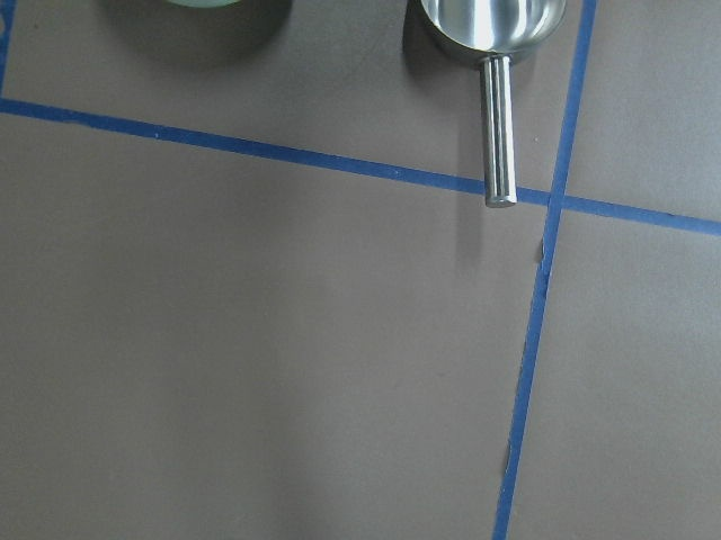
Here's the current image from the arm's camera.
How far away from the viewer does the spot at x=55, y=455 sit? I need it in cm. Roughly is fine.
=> I'd estimate 36 centimeters.
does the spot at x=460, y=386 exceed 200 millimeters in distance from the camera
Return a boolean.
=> True
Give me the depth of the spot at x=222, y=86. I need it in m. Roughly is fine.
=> About 0.36 meters from the camera.
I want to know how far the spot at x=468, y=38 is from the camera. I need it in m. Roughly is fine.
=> That's 0.35 meters.
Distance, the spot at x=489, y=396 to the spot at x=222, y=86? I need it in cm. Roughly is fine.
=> Straight line: 29 centimeters.
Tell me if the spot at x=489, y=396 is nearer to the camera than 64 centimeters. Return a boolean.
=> True
